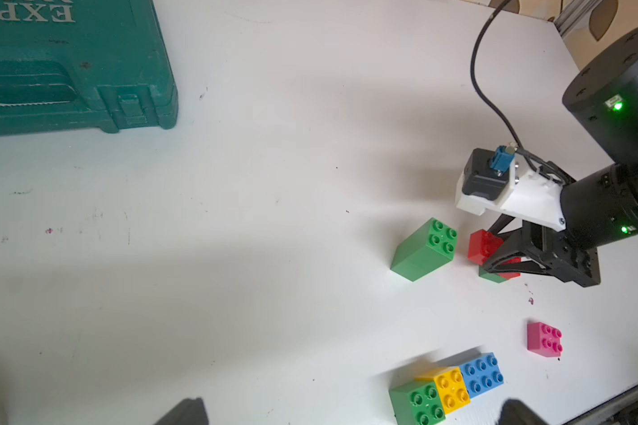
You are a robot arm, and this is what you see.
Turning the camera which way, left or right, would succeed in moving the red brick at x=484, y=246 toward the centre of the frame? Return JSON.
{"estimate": "right"}
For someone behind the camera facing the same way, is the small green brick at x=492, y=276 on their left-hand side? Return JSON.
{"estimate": "no"}
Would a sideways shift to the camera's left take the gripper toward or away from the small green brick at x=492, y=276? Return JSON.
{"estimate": "away from"}
